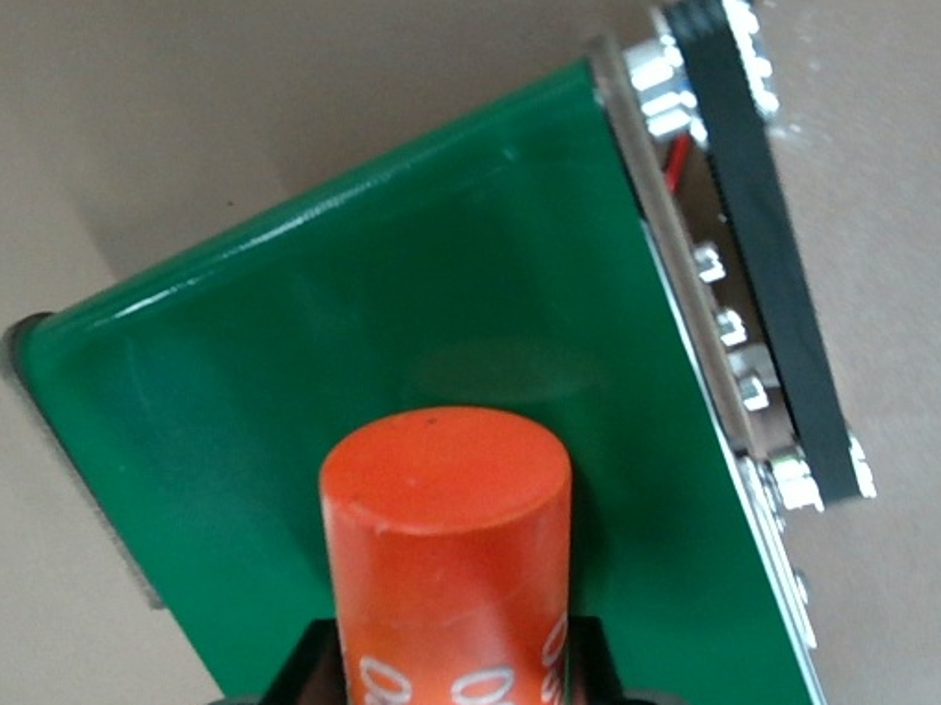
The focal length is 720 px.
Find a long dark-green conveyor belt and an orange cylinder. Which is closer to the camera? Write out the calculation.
Long dark-green conveyor belt: pixel (369, 359), depth ≈ 15.3 cm
Orange cylinder: pixel (441, 565), depth ≈ 12.2 cm
Depths: 12.2 < 15.3
Answer: orange cylinder
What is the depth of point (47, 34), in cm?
21.0
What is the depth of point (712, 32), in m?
0.120
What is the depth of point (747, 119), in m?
0.124
